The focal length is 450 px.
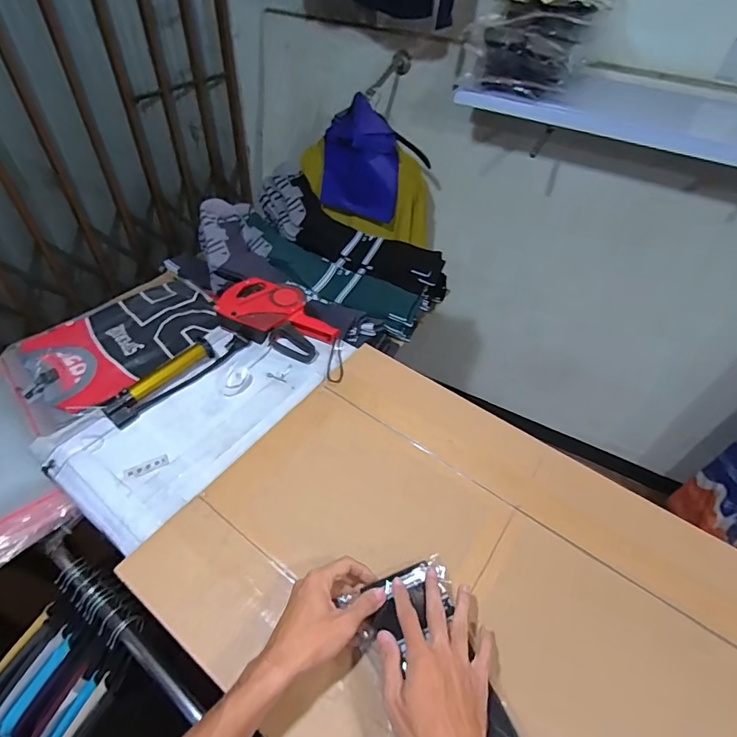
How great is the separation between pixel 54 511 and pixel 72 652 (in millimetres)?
237

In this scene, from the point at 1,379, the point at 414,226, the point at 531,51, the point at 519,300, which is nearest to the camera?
the point at 1,379

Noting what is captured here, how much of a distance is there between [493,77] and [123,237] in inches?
59.73

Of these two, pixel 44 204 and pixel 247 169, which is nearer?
pixel 44 204

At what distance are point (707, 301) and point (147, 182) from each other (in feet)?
6.591

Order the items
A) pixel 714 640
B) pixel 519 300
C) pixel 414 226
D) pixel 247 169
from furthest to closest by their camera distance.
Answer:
pixel 247 169 > pixel 519 300 > pixel 414 226 > pixel 714 640

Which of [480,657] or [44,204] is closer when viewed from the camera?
[480,657]

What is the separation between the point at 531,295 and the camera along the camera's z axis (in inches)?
64.03

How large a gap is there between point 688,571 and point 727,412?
109.5 cm

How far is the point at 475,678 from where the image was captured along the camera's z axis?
44.4cm

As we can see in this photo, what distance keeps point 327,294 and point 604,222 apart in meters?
0.969

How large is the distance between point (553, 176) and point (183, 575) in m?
1.456

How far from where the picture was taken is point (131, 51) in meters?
1.538

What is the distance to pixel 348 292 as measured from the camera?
104.7 centimetres

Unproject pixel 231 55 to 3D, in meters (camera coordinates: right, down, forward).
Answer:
(-0.531, -1.212, 1.755)

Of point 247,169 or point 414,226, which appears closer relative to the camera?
point 414,226

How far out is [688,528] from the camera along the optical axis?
67.0cm

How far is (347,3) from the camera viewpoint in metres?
1.438

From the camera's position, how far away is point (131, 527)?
0.597 meters

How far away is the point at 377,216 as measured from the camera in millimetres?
1504

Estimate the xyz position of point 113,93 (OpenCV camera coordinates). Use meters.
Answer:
(-0.875, -0.945, 1.555)

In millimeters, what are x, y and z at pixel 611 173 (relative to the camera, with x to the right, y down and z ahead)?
(729, -584, 1358)

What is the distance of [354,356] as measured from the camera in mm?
810
